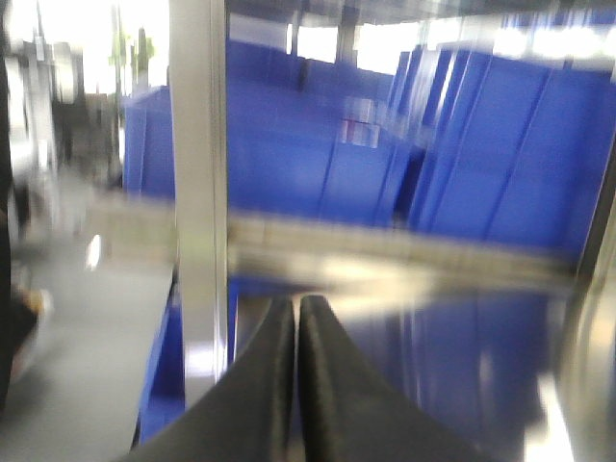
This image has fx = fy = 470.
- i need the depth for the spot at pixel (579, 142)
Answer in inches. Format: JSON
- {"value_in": 29.4}
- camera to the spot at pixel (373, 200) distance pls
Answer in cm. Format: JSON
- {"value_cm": 79.4}
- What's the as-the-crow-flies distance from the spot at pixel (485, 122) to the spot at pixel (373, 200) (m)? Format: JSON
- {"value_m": 0.209}
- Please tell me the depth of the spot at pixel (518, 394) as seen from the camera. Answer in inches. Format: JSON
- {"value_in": 19.8}
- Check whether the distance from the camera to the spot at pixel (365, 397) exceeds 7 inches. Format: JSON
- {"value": false}
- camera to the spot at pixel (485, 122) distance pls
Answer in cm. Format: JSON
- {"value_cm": 72.5}
